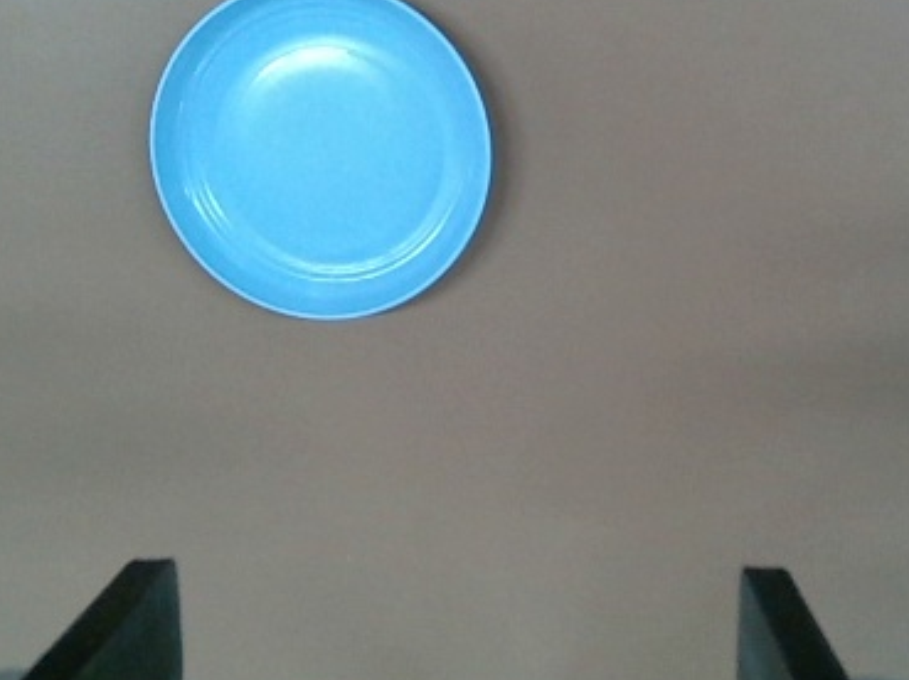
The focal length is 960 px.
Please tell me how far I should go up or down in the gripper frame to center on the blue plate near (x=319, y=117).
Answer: 8.7 centimetres up.
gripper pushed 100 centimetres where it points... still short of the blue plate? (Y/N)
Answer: N
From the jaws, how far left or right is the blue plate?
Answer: Probably 11.1 centimetres left.
